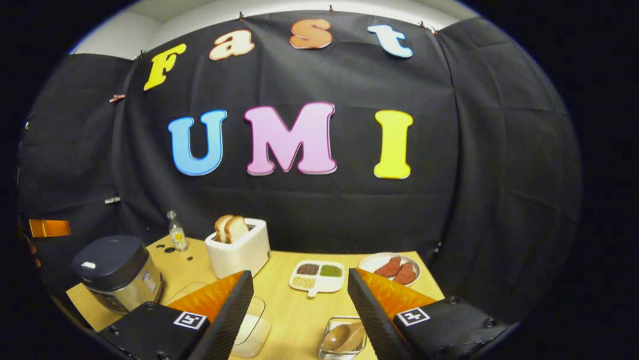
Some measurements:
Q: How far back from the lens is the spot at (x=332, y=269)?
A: 562 mm
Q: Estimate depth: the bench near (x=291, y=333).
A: 293 mm
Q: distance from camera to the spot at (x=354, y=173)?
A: 779 mm
